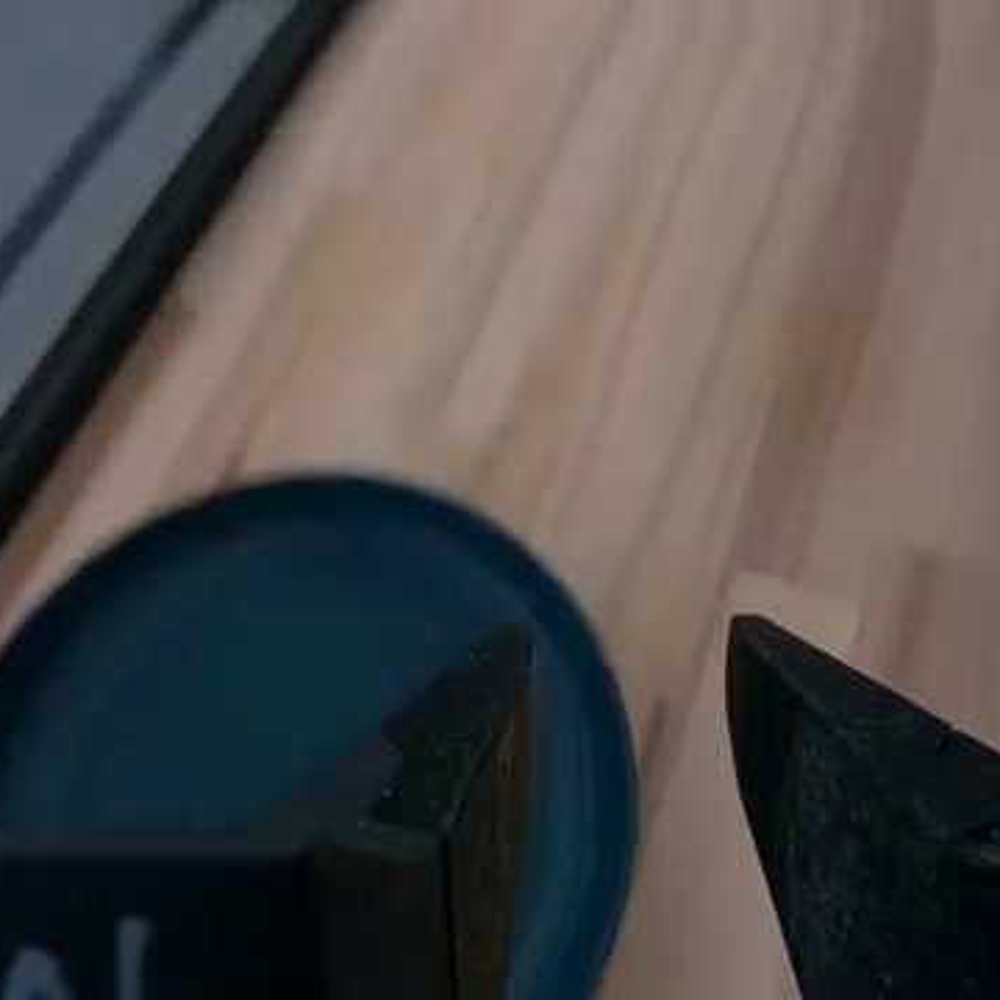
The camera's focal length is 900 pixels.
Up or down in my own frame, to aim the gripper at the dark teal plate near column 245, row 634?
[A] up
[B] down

B

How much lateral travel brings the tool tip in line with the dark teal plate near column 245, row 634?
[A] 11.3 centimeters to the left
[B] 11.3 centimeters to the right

A

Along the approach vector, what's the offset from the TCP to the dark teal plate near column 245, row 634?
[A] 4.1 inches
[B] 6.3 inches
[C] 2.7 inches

B

